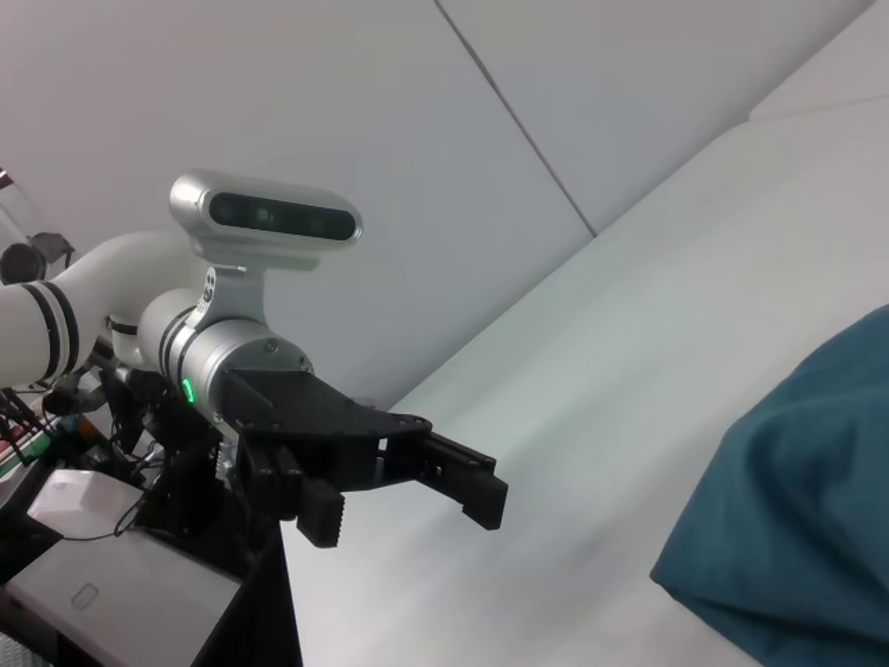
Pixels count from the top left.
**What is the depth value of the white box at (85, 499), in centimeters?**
Somewhere near 179.0cm.

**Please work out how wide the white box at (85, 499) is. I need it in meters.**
About 0.142m, judging by the image.

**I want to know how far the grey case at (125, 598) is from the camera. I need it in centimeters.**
Roughly 170.1cm from the viewpoint.

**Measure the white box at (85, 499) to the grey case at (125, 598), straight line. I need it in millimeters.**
Somewhere around 234mm.

